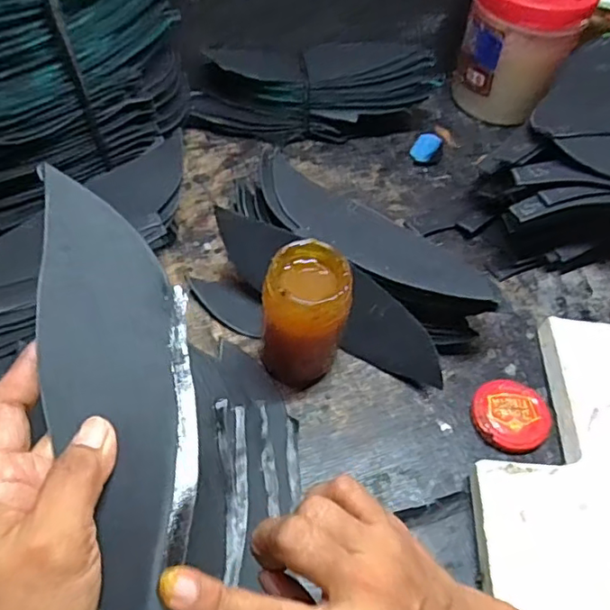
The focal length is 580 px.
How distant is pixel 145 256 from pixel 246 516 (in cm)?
18.8

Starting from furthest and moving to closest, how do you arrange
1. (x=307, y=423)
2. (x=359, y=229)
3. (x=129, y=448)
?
1. (x=359, y=229)
2. (x=307, y=423)
3. (x=129, y=448)

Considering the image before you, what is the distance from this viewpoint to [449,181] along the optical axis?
24.34 inches

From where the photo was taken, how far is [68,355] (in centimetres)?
26.4

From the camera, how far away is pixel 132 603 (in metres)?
0.212

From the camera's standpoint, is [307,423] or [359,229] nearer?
[307,423]

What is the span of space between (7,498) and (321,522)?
127 millimetres

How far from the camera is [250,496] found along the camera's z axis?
381mm

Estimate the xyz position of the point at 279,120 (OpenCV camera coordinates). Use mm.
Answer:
(-26, -191, 620)

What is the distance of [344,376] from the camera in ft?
1.517

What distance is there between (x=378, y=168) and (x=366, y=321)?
222mm

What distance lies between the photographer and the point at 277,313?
0.384 m

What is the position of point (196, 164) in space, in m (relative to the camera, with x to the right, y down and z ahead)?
(-0.110, -0.141, 0.603)

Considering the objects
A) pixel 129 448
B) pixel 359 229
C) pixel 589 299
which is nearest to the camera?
pixel 129 448

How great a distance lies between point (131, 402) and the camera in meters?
0.259

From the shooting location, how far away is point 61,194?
285 millimetres

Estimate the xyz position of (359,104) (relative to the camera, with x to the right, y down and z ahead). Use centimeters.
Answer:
(5.6, -20.4, 61.5)

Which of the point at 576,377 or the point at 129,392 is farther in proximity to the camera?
the point at 576,377

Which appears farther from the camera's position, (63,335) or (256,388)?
(256,388)

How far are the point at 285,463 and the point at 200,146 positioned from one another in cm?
36.2

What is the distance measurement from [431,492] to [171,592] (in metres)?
0.245

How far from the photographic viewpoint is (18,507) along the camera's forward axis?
21.1 centimetres

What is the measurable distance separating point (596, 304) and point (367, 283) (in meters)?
0.230
